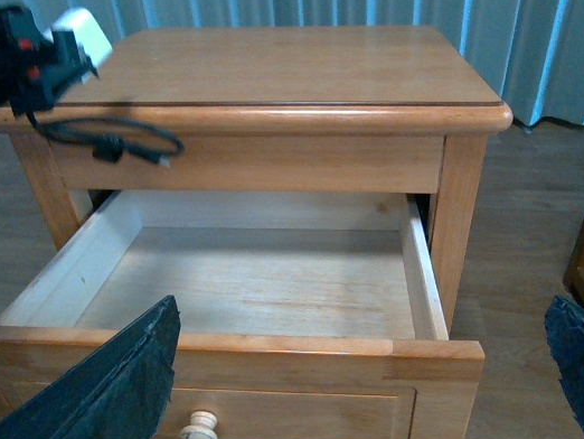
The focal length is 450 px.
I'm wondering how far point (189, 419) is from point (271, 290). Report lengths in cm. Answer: 17.4 centimetres
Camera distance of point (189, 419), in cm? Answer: 32.4 centimetres
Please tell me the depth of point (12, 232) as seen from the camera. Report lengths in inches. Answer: 46.0 inches
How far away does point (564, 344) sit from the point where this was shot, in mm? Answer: 90 millimetres
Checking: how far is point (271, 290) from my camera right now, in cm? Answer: 47.7 centimetres
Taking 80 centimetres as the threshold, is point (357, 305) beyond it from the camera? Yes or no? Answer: no
